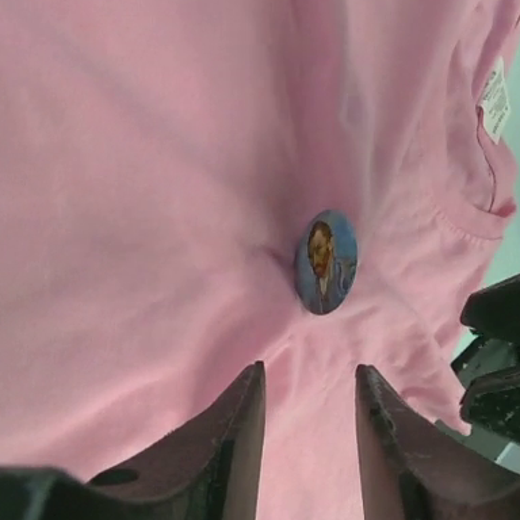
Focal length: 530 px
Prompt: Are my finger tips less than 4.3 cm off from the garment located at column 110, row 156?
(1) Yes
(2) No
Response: 2

